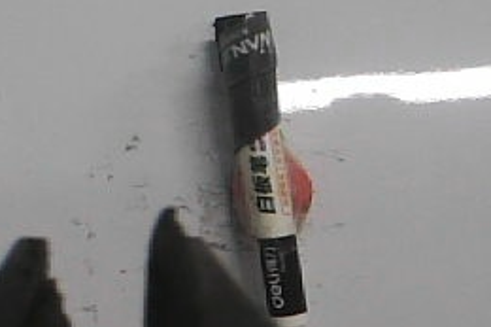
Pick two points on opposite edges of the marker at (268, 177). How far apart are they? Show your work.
Physical size ≈ 11.3 cm
Opposite edges: (226, 15), (305, 318)
Size in pixels = √((305 - 226)² + (318 - 15)²) = 313 px
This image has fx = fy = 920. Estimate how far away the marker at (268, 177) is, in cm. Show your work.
Depth = focal length × physical size / size in pixels = 920 × 11.3 / 313 = 33.2 cm
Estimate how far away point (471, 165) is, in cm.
35.2
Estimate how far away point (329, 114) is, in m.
0.357
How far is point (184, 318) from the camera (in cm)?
9.8
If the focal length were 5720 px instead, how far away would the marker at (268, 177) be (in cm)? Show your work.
Depth = focal length × physical size / size in pixels = 5720 × 11.3 / 313 = 206.5 cm
